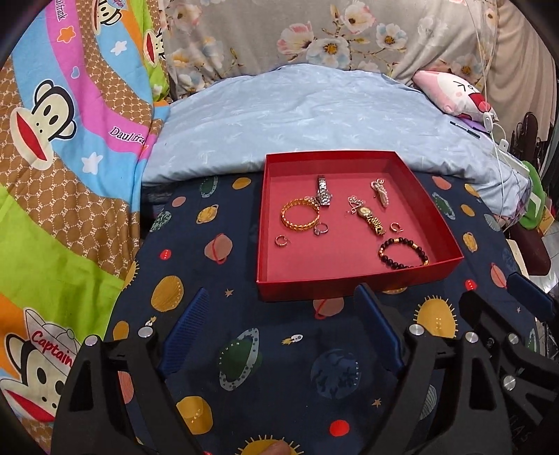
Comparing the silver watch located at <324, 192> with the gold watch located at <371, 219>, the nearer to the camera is the gold watch.
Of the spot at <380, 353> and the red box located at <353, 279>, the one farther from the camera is the red box located at <353, 279>.
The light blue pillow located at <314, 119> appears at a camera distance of 19.2 inches.
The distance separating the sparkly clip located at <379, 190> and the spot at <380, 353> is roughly 12.0 inches.
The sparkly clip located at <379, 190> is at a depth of 12.9 inches.
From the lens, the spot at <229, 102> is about 25.8 inches away.
